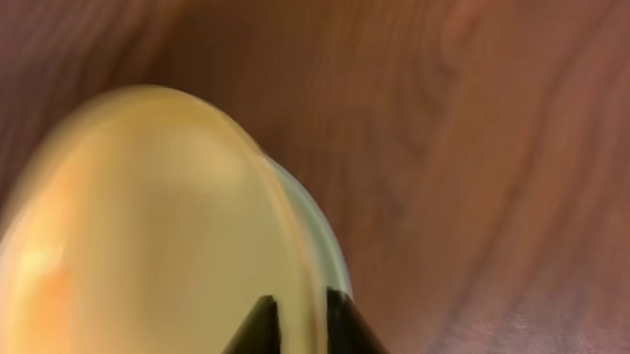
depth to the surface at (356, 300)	8 inches
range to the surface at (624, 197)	8 inches
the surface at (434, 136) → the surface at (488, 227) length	2 inches
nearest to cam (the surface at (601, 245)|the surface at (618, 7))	the surface at (601, 245)
